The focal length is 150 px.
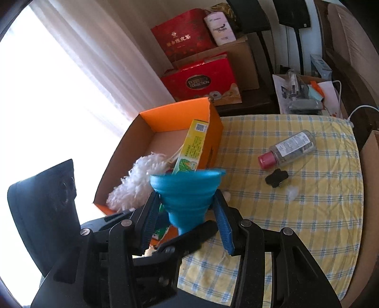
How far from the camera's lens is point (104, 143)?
1.606ft

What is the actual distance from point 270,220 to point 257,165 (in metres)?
0.110

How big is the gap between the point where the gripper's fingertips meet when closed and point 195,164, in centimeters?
12.4

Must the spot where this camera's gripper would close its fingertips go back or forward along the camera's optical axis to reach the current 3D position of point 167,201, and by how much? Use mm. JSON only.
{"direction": "back", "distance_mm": 22}

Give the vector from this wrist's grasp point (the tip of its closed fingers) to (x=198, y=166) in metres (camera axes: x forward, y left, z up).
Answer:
(0.087, -0.018, 0.023)

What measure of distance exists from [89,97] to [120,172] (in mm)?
263

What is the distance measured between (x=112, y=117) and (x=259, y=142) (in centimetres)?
45.5

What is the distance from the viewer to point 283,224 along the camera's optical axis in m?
0.181

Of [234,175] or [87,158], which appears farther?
[87,158]

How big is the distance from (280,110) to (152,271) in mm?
584

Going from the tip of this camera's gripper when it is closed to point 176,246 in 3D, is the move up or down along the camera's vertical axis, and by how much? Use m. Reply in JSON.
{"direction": "down", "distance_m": 0.033}

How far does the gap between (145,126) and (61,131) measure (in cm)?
30.1

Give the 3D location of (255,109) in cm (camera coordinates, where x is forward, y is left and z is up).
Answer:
(58.6, -31.8, 21.8)

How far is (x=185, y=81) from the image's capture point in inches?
23.60

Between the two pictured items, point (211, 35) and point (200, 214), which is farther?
point (211, 35)

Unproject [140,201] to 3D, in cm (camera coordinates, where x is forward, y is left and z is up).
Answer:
(30.4, 10.0, -9.9)

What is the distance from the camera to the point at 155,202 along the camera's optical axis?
0.341 ft

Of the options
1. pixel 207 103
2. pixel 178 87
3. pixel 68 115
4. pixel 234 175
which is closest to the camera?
pixel 234 175

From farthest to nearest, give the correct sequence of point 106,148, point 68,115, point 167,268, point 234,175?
point 106,148, point 68,115, point 234,175, point 167,268

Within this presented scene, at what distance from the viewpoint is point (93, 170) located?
49.2 centimetres

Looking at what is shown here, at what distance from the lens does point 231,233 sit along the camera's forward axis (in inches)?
2.72

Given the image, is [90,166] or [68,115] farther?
[90,166]

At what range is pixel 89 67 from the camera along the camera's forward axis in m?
0.292

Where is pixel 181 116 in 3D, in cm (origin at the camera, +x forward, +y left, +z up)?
(37.1, 1.1, 10.6)

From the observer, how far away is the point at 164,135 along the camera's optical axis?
44.7 cm

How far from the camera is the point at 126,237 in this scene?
66 millimetres

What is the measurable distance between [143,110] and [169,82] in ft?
0.728
